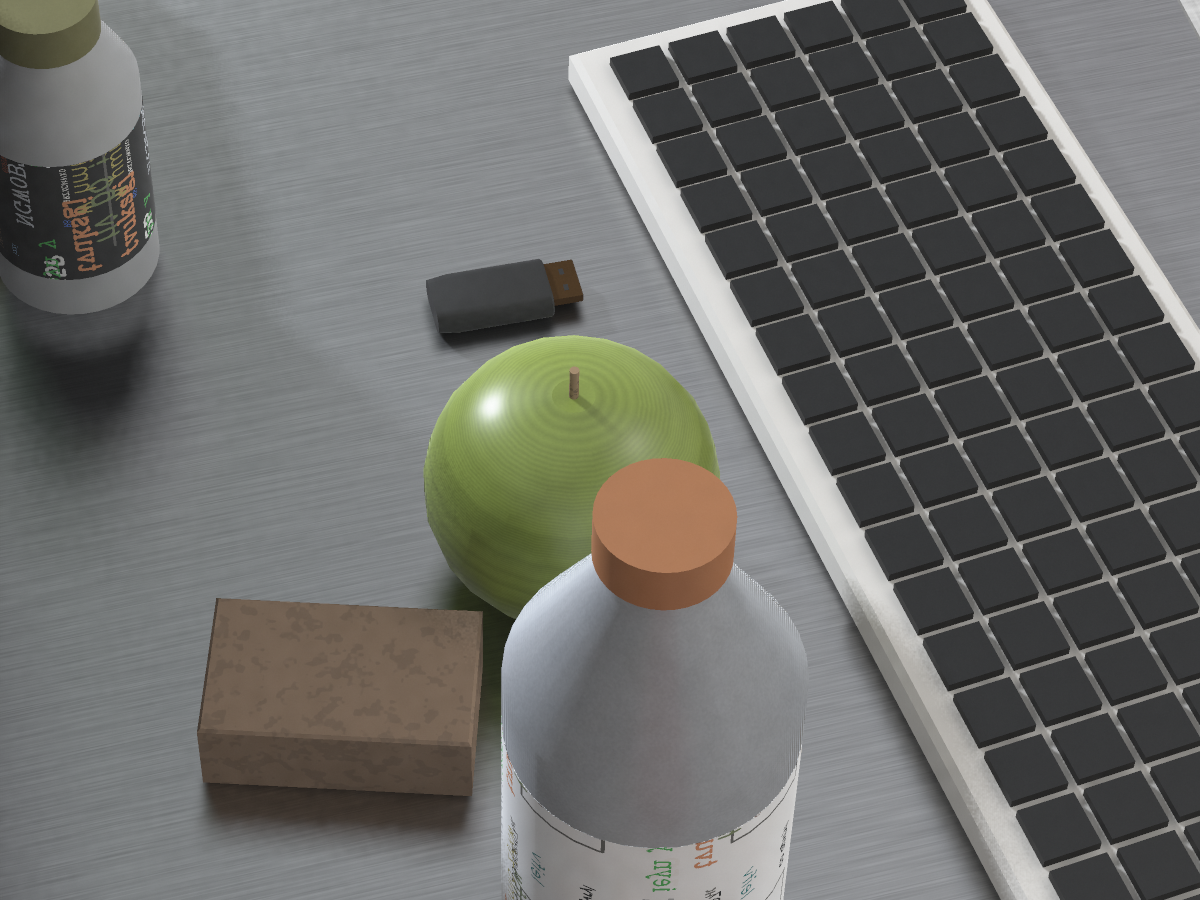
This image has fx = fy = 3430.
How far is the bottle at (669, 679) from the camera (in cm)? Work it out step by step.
True span ≈ 6.7 cm
Edge pixels: (502, 679), (808, 679)
Span in the image = 808 − 502 = 306 px
Depth = focal length × true span / span in the image = 3430 × 6.7 / 306 = 75.1 cm
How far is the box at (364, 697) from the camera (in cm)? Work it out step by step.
True span ≈ 7.1 cm
Edge pixels: (203, 689), (479, 703)
Span in the image = √((479 − 203)² + (703 − 689)²) = 276 px
Depth = focal length × true span / span in the image = 3430 × 7.1 / 276 = 88.2 cm
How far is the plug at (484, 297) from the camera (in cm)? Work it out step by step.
True span ≈ 4.4 cm
Edge pixels: (430, 307), (579, 282)
Span in the image = √((579 − 430)² + (307 − 282)²) = 151 px
Depth = focal length × true span / span in the image = 3430 × 4.4 / 151 = 99.9 cm
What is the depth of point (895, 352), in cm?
96.1
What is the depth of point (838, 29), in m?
1.041
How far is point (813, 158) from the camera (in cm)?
100.7
